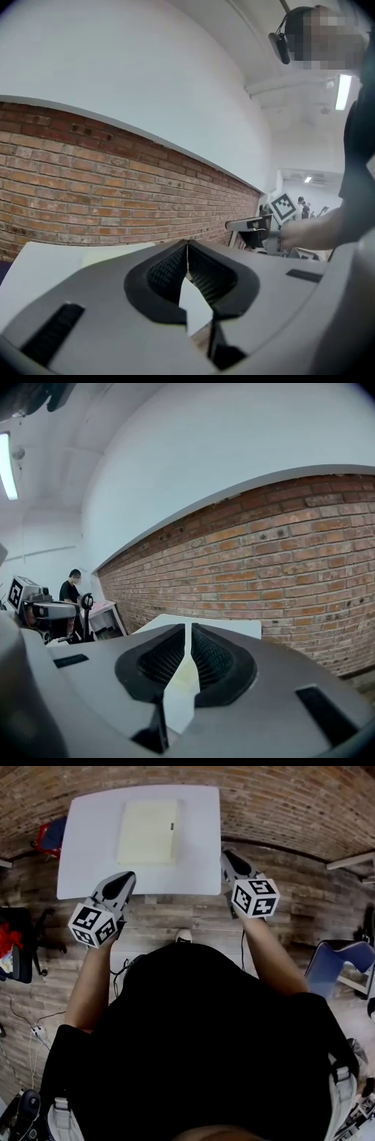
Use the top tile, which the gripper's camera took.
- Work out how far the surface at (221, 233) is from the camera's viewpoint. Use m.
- 1.424m
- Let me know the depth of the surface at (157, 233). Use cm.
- 77.8cm
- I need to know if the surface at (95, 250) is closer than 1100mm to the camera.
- yes
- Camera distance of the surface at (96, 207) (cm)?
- 49.9cm
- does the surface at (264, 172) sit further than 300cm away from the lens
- no
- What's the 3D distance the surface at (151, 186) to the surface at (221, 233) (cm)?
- 119.3cm
